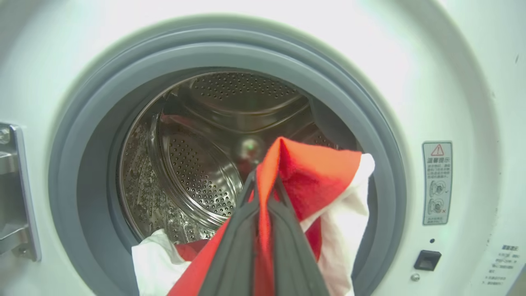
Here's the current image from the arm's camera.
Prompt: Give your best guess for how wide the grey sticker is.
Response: 22 mm

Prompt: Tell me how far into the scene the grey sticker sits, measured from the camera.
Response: 155 mm

